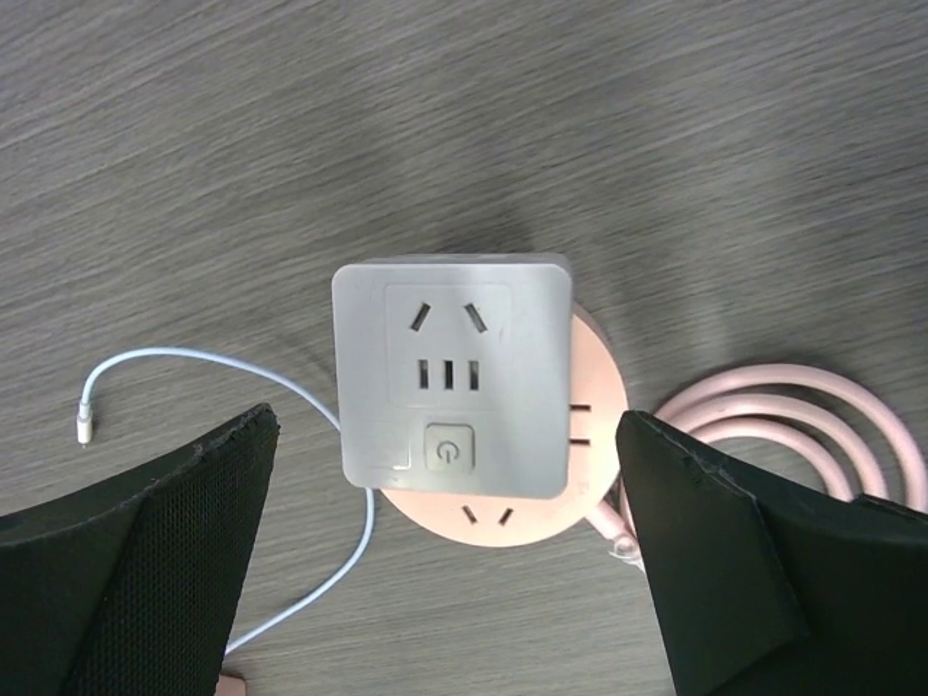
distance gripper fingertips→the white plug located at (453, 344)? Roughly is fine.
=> 2 centimeters
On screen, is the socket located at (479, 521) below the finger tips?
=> yes
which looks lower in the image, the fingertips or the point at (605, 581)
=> the point at (605, 581)
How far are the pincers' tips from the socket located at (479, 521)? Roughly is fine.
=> 8 centimeters
